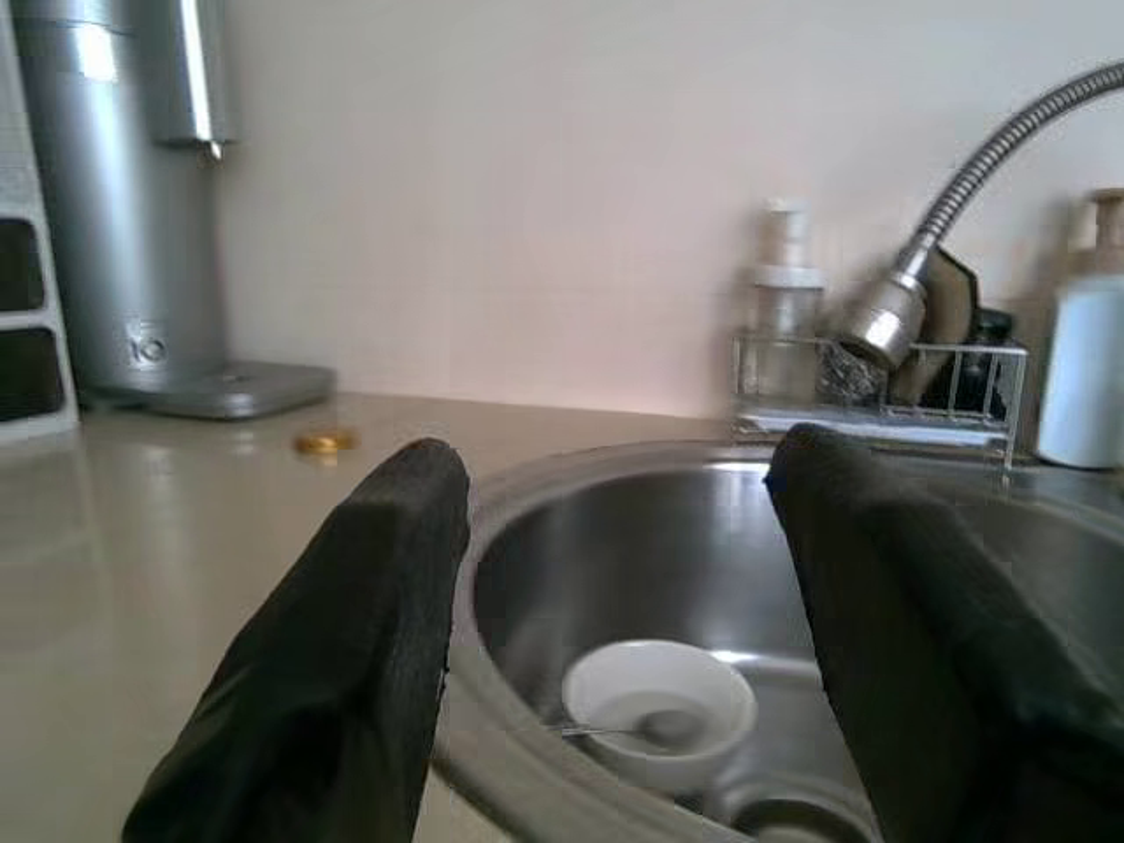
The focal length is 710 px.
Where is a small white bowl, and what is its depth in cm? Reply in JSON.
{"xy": [657, 705], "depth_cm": 44.7}
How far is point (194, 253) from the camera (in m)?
0.686
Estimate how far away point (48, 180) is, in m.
0.593
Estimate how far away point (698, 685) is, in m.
0.456
